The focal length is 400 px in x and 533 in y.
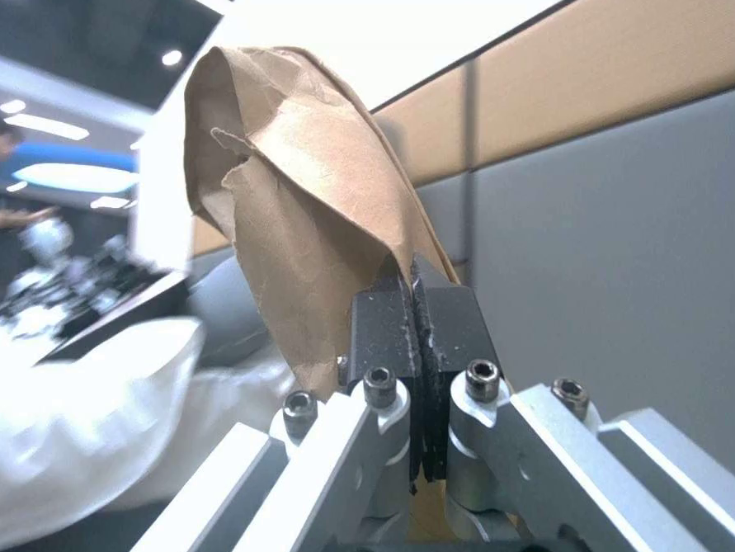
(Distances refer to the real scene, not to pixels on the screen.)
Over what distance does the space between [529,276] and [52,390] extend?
98.4 centimetres

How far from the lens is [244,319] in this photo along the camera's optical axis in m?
1.116

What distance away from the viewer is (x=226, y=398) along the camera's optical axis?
1.026m

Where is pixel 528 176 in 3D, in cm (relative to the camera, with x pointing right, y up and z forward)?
(33.0, 15.2, 81.3)

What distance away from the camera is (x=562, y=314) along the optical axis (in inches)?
30.16

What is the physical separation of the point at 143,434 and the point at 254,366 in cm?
28.5

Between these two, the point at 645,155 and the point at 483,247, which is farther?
the point at 483,247

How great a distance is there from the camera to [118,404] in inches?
34.21

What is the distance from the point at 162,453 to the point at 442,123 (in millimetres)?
887

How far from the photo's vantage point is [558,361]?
772 mm

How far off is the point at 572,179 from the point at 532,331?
23.7cm

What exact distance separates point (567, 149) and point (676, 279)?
247mm

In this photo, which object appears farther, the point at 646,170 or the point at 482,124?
the point at 482,124

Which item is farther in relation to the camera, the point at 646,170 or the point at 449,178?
the point at 449,178

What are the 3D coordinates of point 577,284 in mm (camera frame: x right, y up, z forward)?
(394, -12, 740)

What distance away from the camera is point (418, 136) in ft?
3.436

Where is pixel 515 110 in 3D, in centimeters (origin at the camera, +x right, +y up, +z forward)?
(31.1, 26.0, 83.0)

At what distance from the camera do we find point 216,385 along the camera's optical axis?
1.013 metres

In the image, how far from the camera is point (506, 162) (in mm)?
848

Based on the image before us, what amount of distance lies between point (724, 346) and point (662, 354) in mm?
78

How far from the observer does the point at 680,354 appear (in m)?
0.621
